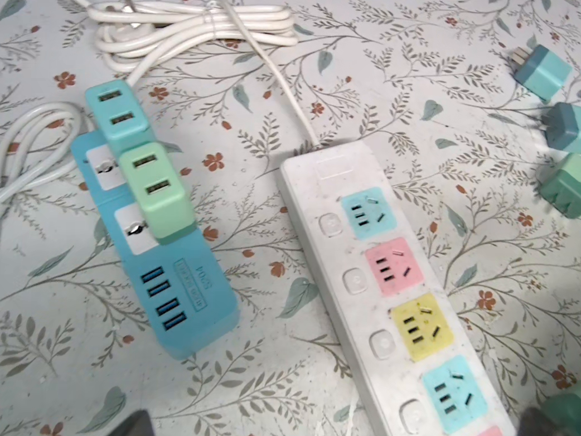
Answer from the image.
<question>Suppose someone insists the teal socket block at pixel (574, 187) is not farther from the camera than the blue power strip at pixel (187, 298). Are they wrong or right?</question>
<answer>wrong</answer>
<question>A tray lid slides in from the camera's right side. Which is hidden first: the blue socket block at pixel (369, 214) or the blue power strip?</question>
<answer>the blue socket block</answer>
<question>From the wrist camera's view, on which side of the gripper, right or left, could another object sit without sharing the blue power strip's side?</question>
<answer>right</answer>
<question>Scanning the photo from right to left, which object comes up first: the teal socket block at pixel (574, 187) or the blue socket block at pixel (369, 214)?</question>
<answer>the teal socket block</answer>
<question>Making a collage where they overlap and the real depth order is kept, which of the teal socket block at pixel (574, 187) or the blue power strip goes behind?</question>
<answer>the teal socket block</answer>
